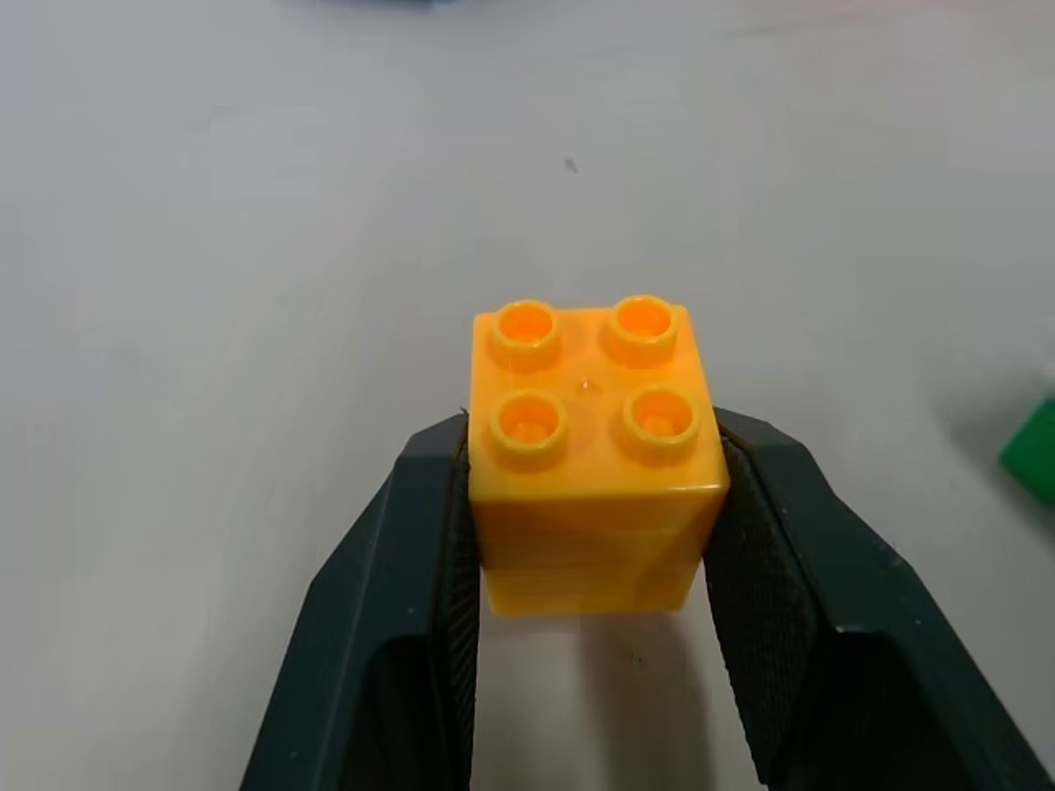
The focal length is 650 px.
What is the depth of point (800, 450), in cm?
7.6
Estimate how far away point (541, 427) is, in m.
0.083
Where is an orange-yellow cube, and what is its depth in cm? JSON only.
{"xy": [599, 477], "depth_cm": 7.8}
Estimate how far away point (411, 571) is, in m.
0.064
